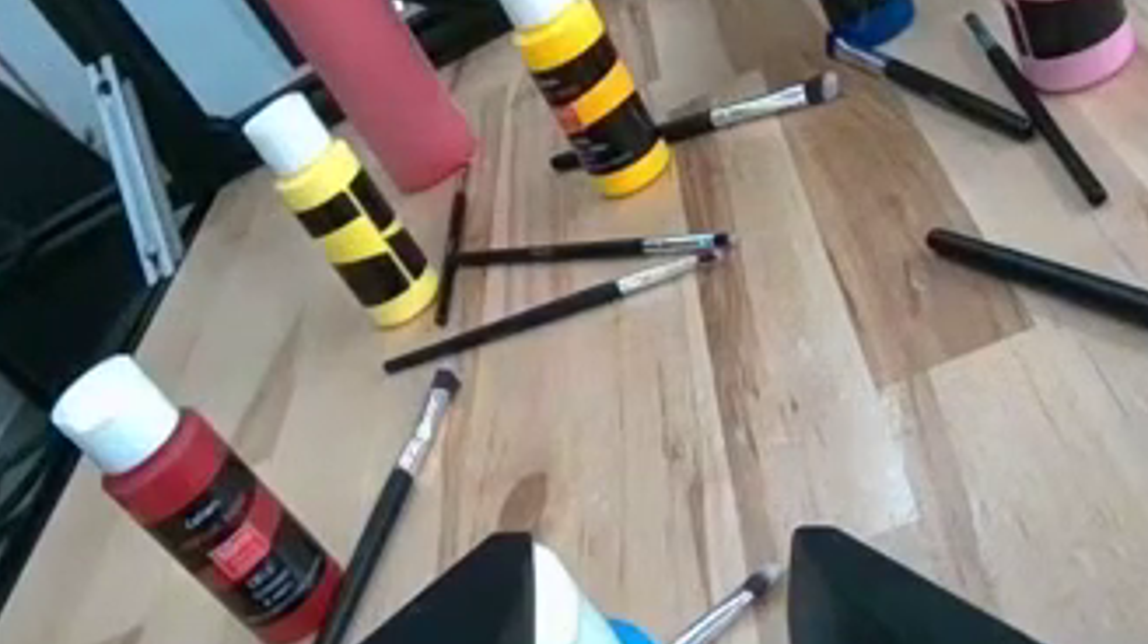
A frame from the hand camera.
The breadth of the red bottle near 187,491 is about 3.1 cm.
The picture puts the red bottle near 187,491 at a depth of 31.9 cm.
Along its longest axis, the red bottle near 187,491 measures 10.2 cm.
